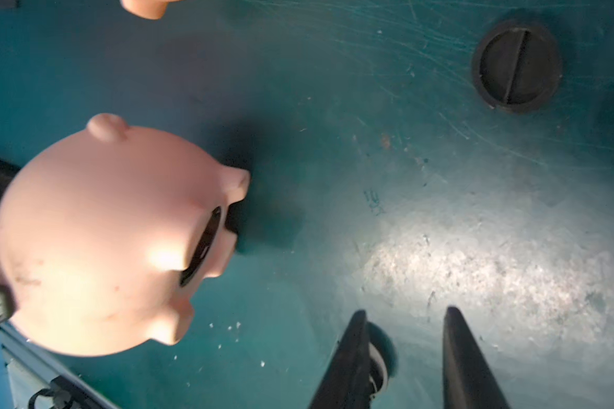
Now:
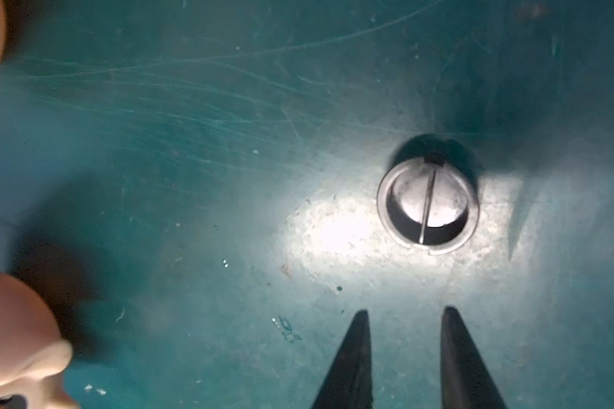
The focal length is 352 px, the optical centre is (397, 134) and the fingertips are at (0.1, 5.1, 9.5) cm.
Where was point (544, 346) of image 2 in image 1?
out of view
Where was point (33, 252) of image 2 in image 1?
[205, 123]
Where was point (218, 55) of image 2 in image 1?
out of view
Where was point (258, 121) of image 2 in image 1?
[386, 5]
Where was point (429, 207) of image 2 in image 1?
[515, 71]
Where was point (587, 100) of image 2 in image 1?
out of view
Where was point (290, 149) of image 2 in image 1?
[406, 28]
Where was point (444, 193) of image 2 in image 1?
[531, 58]
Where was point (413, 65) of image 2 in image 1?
out of view
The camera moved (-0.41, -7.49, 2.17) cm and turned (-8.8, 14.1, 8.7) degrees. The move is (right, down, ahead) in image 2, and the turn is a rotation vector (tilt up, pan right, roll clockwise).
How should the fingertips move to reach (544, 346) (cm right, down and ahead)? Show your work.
Same point in image 1: out of view, so can't triangulate
Estimated depth ≈ 13.7 cm
Right of the camera ≈ 5.7 cm
Down from the camera ≈ 7.7 cm
From the fingertips = (right, down, depth) - fingertips = (5.7, 7.7, 13.7) - (0.1, 5.1, 9.5) = (5.6, 2.6, 4.2) cm
Between the fingers? no
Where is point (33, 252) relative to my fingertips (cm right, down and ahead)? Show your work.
Same point in image 1: (205, 123)
Lens distortion: small
With the camera's turn undone = (205, 123) rotated by (8.8, -14.1, -8.7) degrees = (65, 104)
Disparity in y = 104 - 252 = -148 px
Pixels from centre = 104 - 134 = -30 px
Depth = (focal length × move down - pixels from centre × move ahead) / disparity = (352 × (-7.49) - (-30) × 2.17) / (-148) = (-2636.48 - (-65.1)) / (-148) = -2571.38 / (-148) = 17.4 cm
Right of the camera ≈ -18.0 cm
Down from the camera ≈ 5.5 cm
From the fingertips = (right, down, depth) - fingertips = (-18.0, 5.5, 17.4) - (0.1, 5.1, 9.5) = (-18.1, 0.4, 7.9) cm
Between the fingers? no
